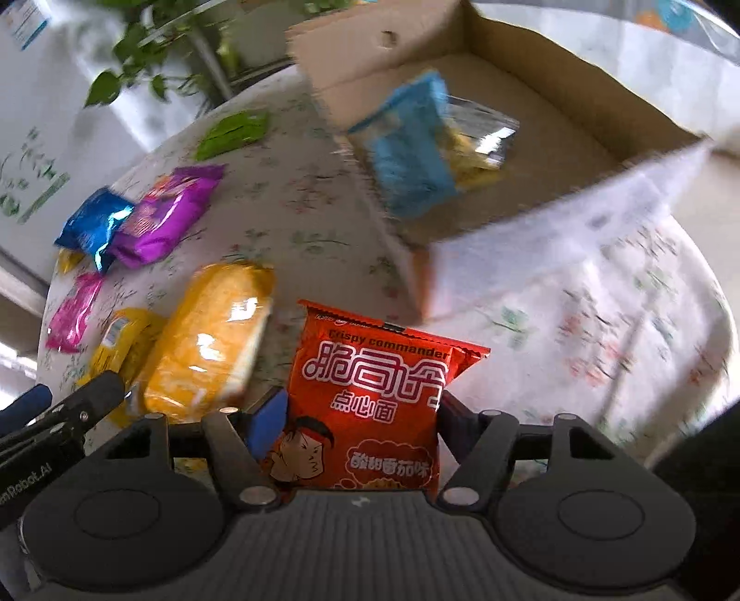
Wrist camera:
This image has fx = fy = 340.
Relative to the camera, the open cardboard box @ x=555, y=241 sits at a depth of 12.8 cm.
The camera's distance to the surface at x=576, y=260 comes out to 17.3 cm.
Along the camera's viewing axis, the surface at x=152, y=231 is 22.0 cm out.
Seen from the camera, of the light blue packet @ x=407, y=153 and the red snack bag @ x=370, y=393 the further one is the light blue packet.
